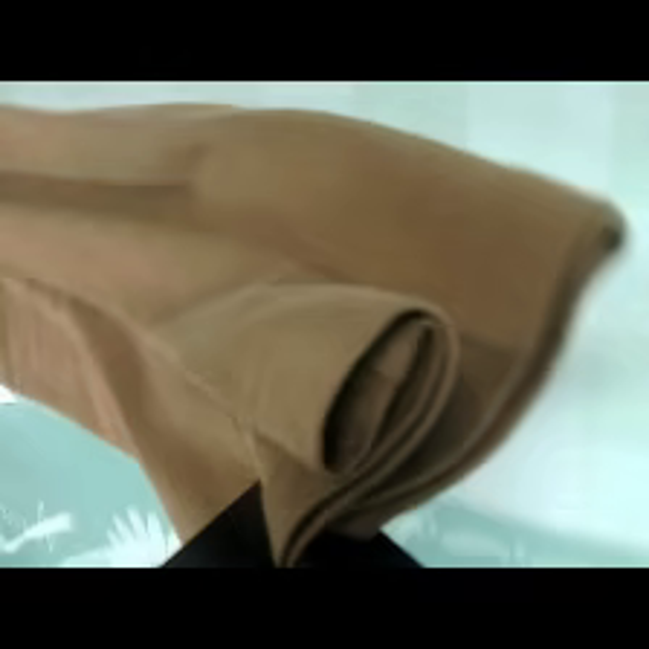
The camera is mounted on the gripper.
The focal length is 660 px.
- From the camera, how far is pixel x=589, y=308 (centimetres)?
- Roughly 19.6 centimetres
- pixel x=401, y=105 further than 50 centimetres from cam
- Nope
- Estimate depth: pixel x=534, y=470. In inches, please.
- Roughly 9.1 inches
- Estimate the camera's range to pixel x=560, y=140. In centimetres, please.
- Roughly 18.7 centimetres
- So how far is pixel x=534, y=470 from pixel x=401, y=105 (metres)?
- Roughly 0.131 metres
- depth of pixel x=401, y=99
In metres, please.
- Roughly 0.210 metres
